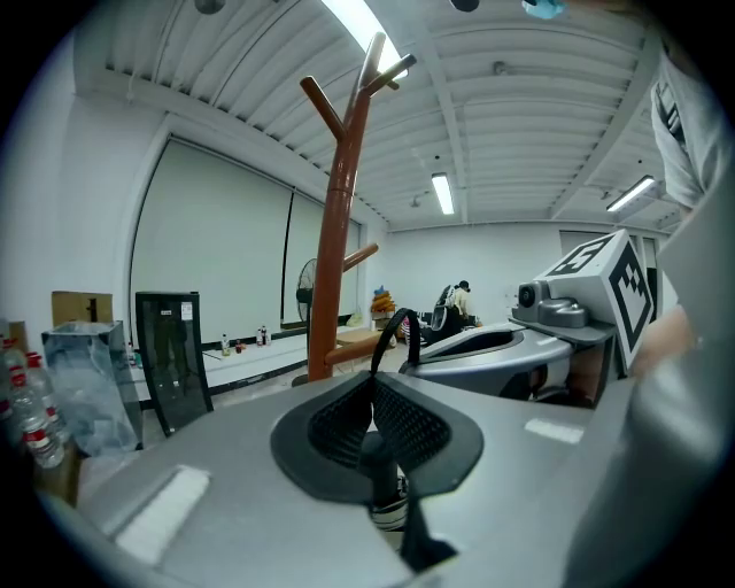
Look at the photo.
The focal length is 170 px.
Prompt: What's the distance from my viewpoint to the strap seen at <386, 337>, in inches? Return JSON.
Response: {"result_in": 3.9}

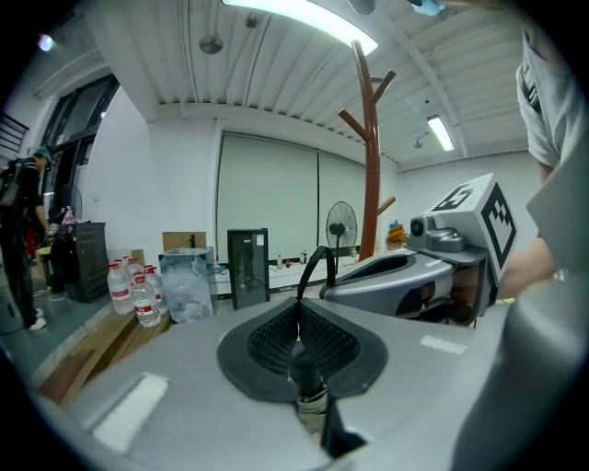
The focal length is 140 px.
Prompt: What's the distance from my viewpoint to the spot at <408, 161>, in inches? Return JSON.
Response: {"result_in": 114.0}

